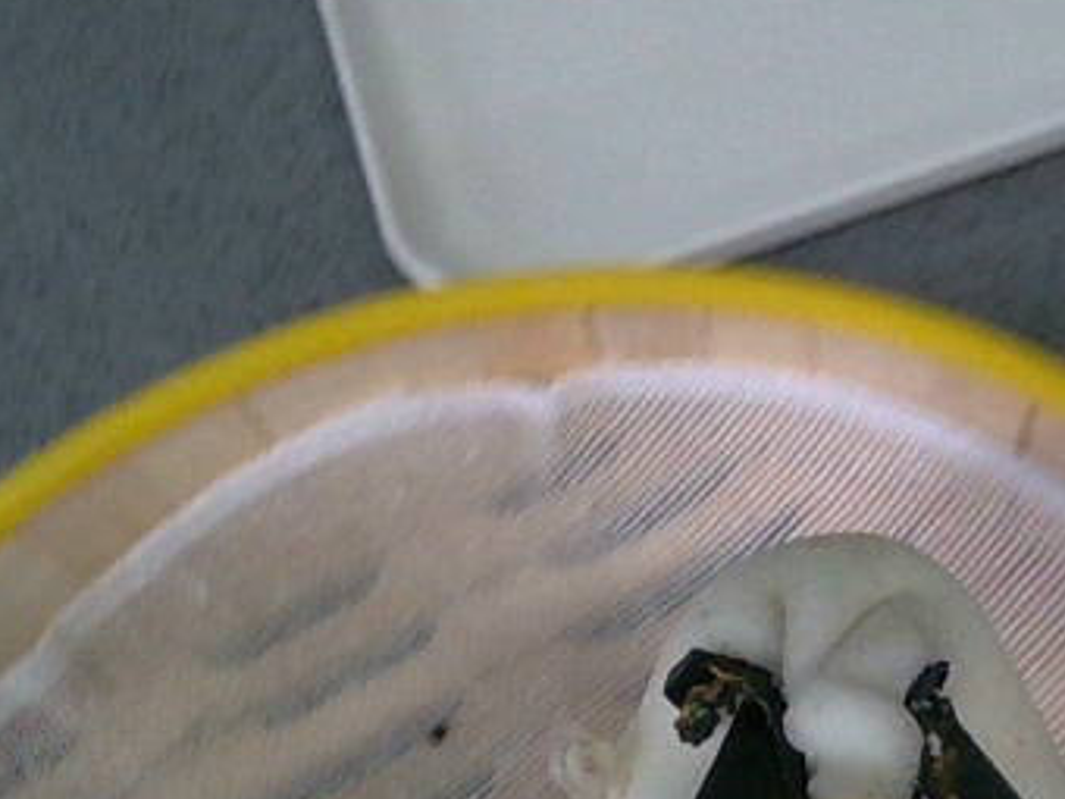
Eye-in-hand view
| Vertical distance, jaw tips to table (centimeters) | 9.6 |
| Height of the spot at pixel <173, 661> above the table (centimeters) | 3.4 |
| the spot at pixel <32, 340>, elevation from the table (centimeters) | 0.0 |
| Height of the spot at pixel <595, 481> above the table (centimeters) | 3.4 |
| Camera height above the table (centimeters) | 19.2 |
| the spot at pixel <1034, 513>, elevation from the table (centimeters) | 4.0 |
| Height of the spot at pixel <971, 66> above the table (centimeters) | 0.0 |
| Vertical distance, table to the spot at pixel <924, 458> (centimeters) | 4.2 |
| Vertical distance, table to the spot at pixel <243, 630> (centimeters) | 3.3 |
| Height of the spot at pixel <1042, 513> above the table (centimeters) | 4.1 |
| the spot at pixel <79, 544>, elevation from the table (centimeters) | 5.3 |
